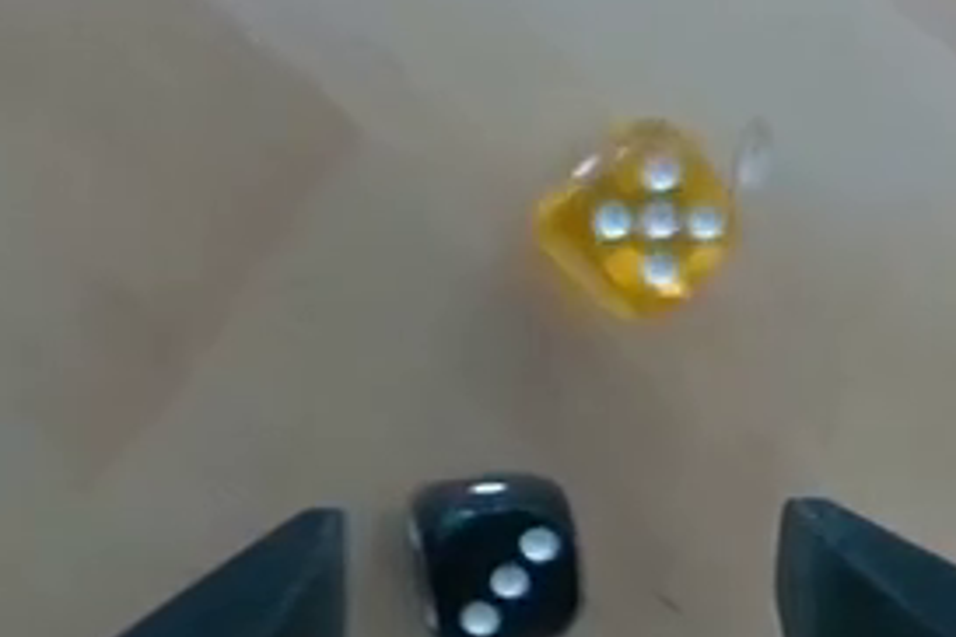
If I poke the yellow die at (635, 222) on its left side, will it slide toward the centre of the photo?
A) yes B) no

B) no

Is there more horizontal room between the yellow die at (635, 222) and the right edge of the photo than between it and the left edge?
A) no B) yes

A) no

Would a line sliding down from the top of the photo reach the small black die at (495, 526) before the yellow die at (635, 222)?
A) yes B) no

B) no

